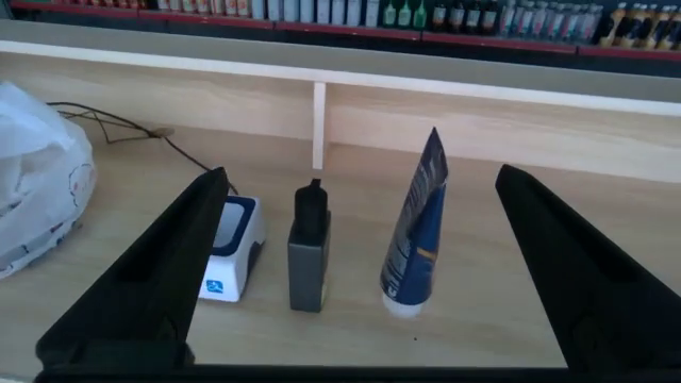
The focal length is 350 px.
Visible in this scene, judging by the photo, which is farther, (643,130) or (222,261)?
(643,130)

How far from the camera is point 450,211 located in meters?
0.46

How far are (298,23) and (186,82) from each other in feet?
4.82

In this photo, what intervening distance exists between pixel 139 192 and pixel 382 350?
0.43m

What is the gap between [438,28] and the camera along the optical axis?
69.34 inches

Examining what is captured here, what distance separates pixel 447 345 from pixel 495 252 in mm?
138

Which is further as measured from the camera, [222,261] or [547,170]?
[547,170]

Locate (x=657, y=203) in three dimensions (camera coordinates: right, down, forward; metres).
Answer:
(0.467, 0.017, 0.511)

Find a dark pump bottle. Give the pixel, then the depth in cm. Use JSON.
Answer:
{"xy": [309, 261], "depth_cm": 31.9}

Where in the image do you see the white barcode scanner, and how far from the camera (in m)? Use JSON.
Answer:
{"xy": [230, 250], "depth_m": 0.359}

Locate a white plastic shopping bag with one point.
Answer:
[31,182]

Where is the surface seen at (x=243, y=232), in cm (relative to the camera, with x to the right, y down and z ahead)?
(-10.7, 4.5, 38.1)

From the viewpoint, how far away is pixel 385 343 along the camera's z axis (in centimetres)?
31.7

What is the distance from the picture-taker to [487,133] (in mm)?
569

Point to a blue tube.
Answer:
[414, 230]

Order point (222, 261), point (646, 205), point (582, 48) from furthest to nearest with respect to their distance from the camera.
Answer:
point (582, 48) > point (646, 205) > point (222, 261)

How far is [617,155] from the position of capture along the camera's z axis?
0.55 m

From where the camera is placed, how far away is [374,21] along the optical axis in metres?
1.82

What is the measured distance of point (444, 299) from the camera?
35.1 cm

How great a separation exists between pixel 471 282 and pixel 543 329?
77 millimetres

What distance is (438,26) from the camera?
1.76 meters
